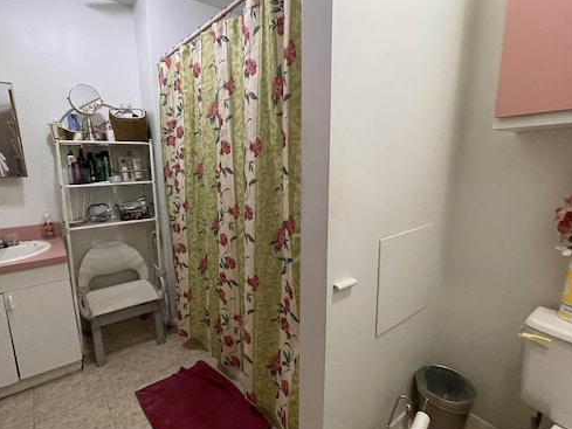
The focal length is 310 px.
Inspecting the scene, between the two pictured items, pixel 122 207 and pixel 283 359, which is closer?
pixel 283 359

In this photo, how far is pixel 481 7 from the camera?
1412 mm

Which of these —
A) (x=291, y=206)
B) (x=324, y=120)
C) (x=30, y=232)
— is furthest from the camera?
(x=30, y=232)

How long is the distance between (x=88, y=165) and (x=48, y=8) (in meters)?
1.03

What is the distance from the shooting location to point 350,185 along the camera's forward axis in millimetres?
1033

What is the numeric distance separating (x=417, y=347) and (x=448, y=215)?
0.67 metres

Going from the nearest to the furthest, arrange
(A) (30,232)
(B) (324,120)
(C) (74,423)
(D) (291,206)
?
1. (B) (324,120)
2. (D) (291,206)
3. (C) (74,423)
4. (A) (30,232)

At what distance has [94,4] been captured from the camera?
2.06m

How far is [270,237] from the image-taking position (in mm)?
1374

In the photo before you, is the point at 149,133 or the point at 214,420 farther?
the point at 149,133

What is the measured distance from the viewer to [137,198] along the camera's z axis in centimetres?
235

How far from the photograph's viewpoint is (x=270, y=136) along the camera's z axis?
129 centimetres

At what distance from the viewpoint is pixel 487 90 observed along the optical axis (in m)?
1.43

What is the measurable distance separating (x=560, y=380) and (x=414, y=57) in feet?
4.11

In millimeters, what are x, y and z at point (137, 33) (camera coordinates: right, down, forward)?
(-1109, -1342, 2208)

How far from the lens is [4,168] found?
1787 millimetres

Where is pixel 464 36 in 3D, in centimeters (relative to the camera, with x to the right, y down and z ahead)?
(75, -76, 141)

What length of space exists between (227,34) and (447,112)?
1040 millimetres

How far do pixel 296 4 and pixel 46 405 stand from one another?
2.33 m

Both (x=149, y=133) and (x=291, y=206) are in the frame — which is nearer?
(x=291, y=206)

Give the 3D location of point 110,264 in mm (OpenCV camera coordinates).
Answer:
(-1314, 375, 2165)

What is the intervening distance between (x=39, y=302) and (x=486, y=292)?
235cm

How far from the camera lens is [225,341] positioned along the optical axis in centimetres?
180
